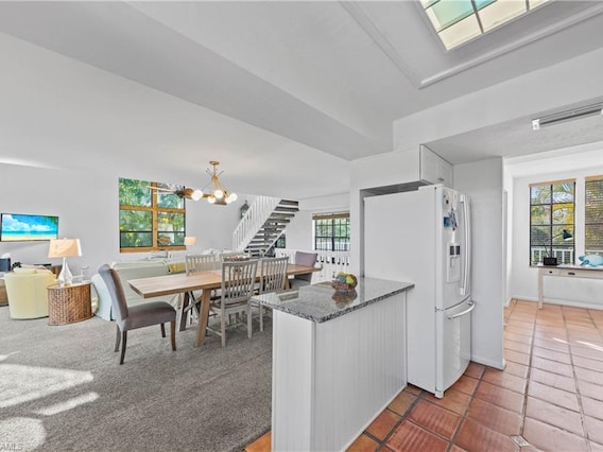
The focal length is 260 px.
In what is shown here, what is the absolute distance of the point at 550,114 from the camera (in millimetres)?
1609

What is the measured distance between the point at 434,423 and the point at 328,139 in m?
2.26

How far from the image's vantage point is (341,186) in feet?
20.3

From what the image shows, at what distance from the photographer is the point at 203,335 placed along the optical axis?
3.14 m

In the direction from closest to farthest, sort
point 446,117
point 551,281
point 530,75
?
point 530,75 → point 446,117 → point 551,281

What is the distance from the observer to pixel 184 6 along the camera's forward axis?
3.60 feet

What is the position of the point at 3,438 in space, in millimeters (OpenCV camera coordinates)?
(-1914, 1376, 1793)

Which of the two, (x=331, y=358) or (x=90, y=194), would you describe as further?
(x=90, y=194)

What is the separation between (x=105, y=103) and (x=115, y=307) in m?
1.97

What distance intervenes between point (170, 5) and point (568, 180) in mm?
6349

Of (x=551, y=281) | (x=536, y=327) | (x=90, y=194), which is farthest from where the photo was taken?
(x=90, y=194)

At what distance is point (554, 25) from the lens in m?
1.26

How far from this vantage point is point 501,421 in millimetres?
1755

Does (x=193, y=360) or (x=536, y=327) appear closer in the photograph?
(x=193, y=360)

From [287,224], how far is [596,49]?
7785 mm

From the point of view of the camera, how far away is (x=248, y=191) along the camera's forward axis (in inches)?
258

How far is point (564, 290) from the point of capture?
4492mm

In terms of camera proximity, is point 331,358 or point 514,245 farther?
point 514,245

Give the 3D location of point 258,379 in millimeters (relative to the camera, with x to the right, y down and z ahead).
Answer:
(-381, 1400, 2398)

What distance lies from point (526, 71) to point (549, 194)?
177 inches

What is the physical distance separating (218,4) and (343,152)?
1566 mm

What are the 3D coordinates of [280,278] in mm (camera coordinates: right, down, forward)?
(-294, 793, 3941)

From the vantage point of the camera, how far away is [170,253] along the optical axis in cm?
803
